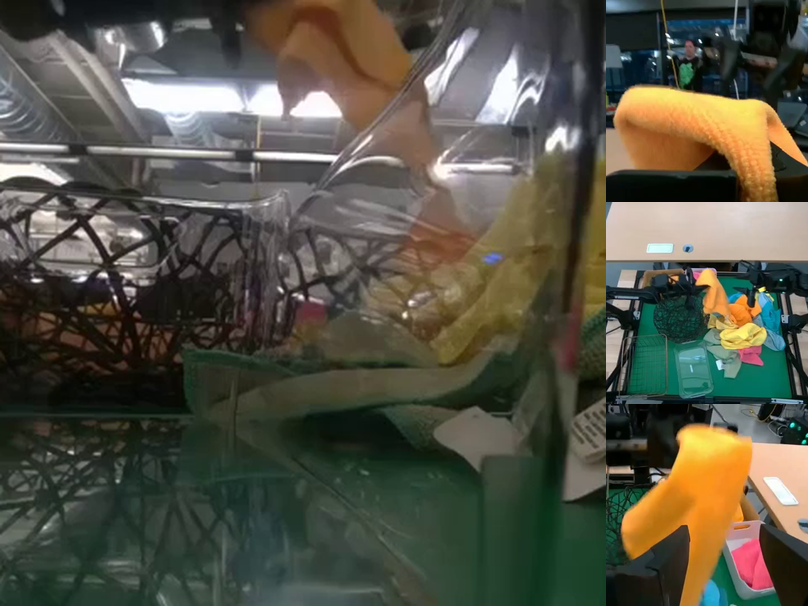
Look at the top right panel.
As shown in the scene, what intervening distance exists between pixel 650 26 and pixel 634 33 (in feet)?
1.023

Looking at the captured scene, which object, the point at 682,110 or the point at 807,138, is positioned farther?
the point at 807,138

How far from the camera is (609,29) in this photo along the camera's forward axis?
3215mm

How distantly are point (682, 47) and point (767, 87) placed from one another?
3.111 meters

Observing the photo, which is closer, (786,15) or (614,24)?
(786,15)

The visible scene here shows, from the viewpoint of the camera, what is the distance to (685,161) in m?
0.099

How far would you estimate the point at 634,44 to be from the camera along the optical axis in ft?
10.507

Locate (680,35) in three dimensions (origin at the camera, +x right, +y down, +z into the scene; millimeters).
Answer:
(-442, -1100, 3104)

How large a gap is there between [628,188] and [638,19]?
11.646 feet

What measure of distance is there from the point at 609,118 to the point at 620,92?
154.2 cm

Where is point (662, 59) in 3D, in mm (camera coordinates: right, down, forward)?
(-757, -706, 3181)

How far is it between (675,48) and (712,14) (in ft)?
2.684

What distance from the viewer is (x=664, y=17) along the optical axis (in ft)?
10.046

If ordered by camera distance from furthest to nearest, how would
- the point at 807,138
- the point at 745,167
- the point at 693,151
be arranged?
the point at 807,138 > the point at 693,151 > the point at 745,167

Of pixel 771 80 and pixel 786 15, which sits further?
pixel 786 15

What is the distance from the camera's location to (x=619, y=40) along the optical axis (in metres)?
3.223

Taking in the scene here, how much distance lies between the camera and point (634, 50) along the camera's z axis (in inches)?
126.99

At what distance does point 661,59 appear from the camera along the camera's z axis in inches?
125.35

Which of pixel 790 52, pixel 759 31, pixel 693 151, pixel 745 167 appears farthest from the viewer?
pixel 759 31

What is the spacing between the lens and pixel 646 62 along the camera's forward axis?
3242 millimetres

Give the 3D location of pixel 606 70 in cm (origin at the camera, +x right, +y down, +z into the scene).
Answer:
(-176.1, -53.0, 333.6)

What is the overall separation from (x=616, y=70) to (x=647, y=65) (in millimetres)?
576

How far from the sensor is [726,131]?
71mm
